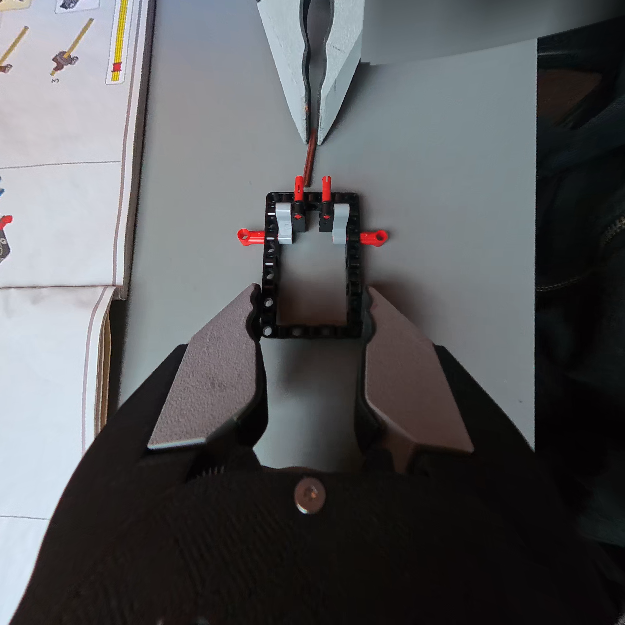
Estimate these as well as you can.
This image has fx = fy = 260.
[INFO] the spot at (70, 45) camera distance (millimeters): 193
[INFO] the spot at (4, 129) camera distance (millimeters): 183
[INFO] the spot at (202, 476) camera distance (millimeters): 62
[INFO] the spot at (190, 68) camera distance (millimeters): 189
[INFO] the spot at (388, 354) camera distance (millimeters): 87
